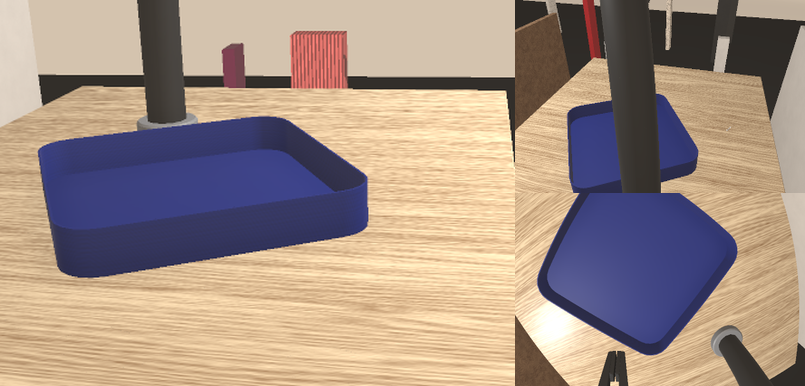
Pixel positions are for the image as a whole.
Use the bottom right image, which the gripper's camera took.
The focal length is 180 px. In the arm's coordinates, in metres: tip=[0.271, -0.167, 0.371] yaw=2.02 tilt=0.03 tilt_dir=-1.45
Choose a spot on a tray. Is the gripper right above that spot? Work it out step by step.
Tray: pixel (636, 264)
Going straight down, the gripper lands at: (632, 266)
Error right in the image ~ 0.008 m
Error up in the image ~ 0.004 m
Image right, in the arm's axes = (cos(yaw), sin(yaw)) = (cos(2.02), sin(2.02)) = (-0.434, 0.901)
Image up, in the arm's axes = (-sin(yaw), cos(yaw)) = (-0.901, -0.434)
Move = error right * image right + error up * image up = 0.008 * (-0.434, 0.901) + 0.004 * (-0.901, -0.434) = (-0.007, 0.005) m
Target = tip + move = (0.271, -0.167) + (-0.007, 0.005) = (0.264, -0.162) m
Distance to move = sqrt((-0.007)**2 + 0.005**2) = 0.009 m
Lined up (within 0.02 m)? 0.009 < 0.02, so yes
